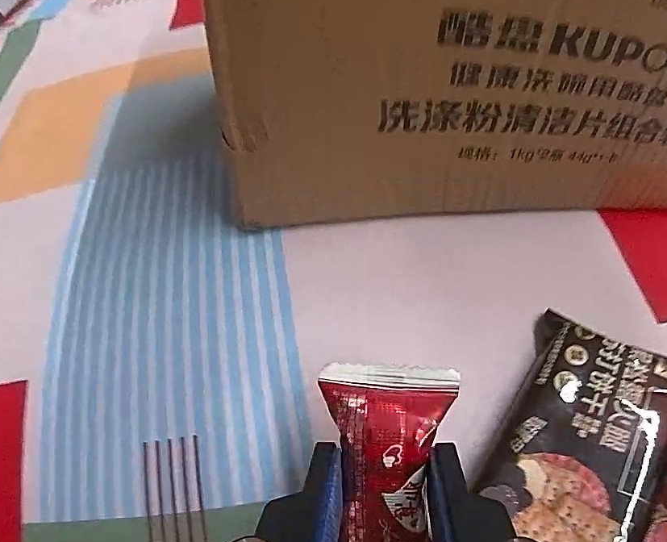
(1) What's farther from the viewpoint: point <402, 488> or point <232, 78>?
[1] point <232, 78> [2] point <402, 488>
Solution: 1
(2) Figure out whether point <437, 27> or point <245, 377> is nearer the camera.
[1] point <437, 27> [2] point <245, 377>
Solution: 1
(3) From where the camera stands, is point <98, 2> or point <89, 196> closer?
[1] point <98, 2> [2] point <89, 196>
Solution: 2
